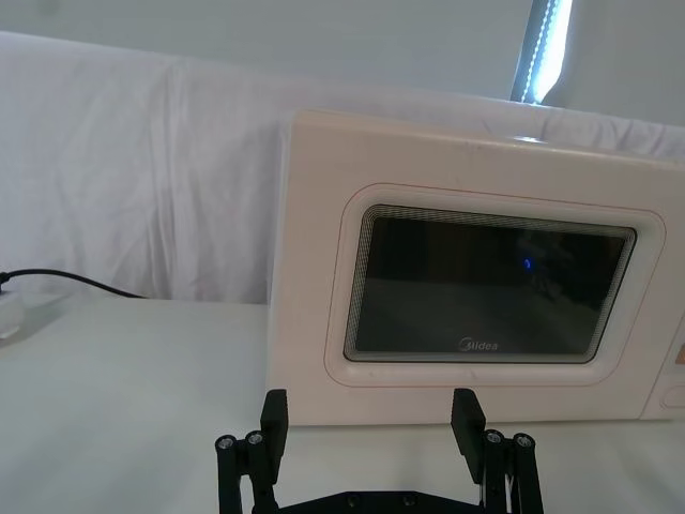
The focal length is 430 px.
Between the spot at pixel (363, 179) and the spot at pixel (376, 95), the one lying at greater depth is the spot at pixel (376, 95).
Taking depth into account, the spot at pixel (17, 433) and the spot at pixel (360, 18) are 77.7 cm apart.
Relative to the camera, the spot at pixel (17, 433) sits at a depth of 31.2 cm.
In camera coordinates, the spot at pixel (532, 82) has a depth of 84.5 cm.
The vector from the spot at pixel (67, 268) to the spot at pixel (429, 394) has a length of 51.9 cm.
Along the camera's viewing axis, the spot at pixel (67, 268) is 58.1 cm out.
